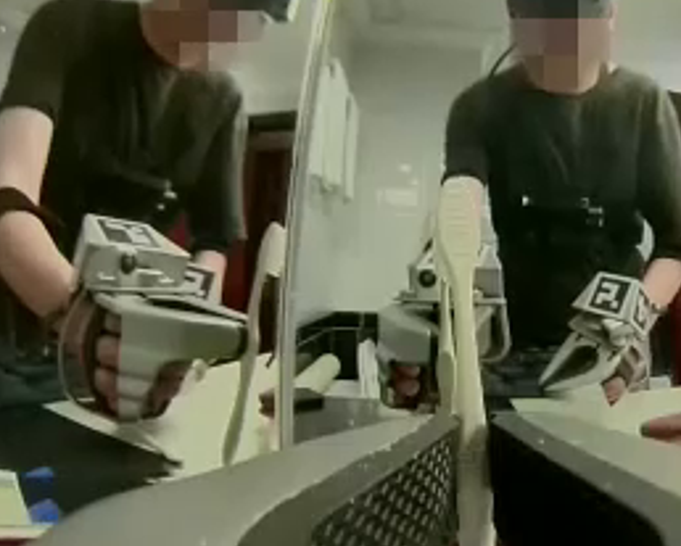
Between point column 368, row 91 and point column 365, row 159, how far is it? [m] Return JSON.

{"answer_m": 0.32}

Between point column 421, row 22 and point column 568, row 164, how far is it? [m] Return JSON.

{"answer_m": 1.25}

Between point column 378, row 93 and point column 304, row 130, how far is it? [m] Return JSON.

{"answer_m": 1.63}

Say whether point column 421, row 22 sits closer to the lens than point column 304, row 130 does. Return JSON.

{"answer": false}

How far is point column 568, row 164 from me, looking through this camera? [m] Return JSON.

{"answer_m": 0.67}

Has point column 365, row 159 got more than 2 m of space between it and the camera? Return JSON.

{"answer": false}

What's the depth of point column 368, row 91 in this frame? [m] Return JSON.

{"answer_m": 1.65}

